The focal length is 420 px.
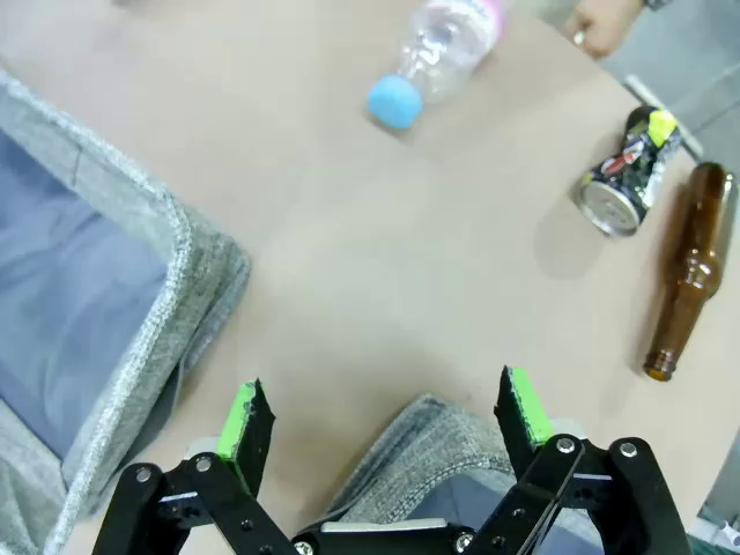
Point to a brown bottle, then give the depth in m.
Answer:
(685, 268), 0.257 m

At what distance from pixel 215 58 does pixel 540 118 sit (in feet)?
0.801

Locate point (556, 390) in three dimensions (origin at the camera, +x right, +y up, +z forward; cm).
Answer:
(13.1, -7.4, 26.8)

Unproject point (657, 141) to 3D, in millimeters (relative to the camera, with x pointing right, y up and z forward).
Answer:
(214, 106, 248)

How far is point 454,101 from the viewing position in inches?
10.92

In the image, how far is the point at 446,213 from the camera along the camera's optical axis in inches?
10.57

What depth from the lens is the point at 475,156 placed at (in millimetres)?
275

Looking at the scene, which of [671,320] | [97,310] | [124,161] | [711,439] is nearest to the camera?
[124,161]

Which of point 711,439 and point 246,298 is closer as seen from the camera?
point 246,298

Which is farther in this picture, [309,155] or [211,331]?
[309,155]

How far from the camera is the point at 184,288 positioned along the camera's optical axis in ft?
0.502

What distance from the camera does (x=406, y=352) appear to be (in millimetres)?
257

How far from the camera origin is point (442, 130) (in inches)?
10.78

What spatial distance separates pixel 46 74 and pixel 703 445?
0.665m

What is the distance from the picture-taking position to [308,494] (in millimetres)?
239

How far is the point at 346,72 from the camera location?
269 mm

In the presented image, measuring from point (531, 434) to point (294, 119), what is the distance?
0.774 ft

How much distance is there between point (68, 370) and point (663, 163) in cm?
43.9
